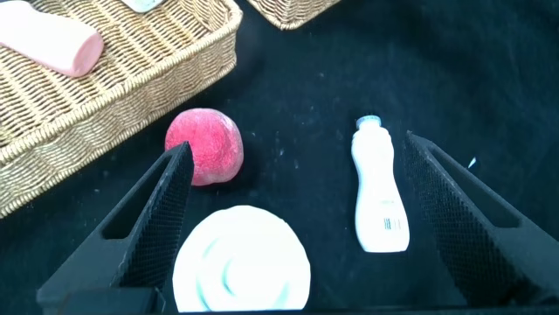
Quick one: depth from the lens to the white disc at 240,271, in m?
about 0.229 m

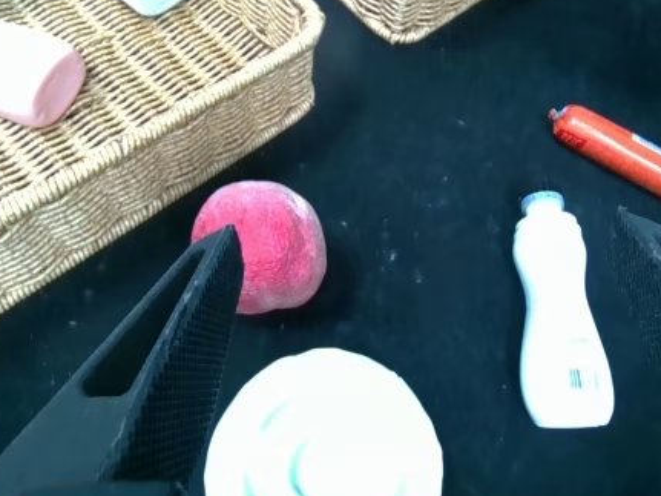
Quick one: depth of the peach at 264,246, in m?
about 0.227 m

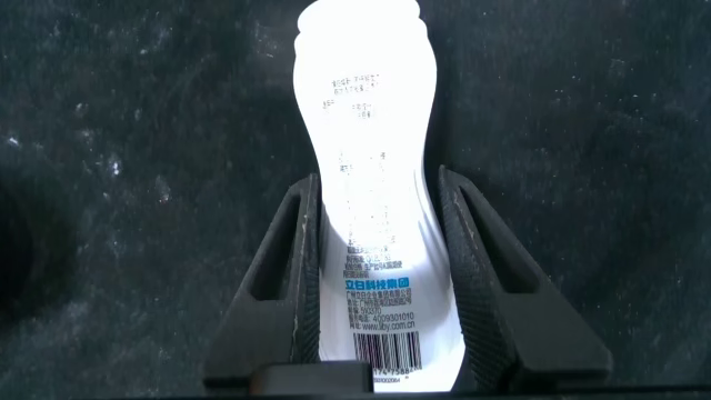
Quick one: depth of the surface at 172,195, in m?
about 0.125 m

